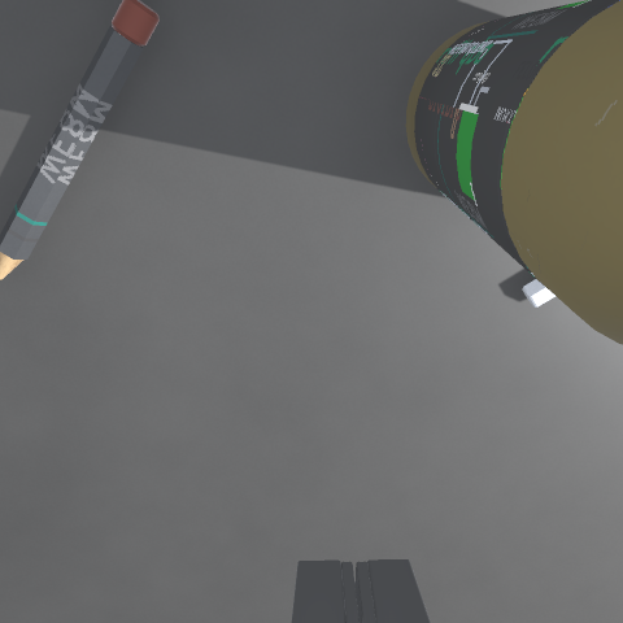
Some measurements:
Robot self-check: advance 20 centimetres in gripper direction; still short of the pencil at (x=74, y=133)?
no
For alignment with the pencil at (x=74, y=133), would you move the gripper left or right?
left
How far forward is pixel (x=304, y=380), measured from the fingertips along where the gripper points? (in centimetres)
11.0 centimetres
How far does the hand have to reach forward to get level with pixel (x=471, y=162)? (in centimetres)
3.3 centimetres
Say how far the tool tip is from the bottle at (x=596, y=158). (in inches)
3.2 inches
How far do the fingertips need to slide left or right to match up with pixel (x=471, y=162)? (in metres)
right: 0.024 metres
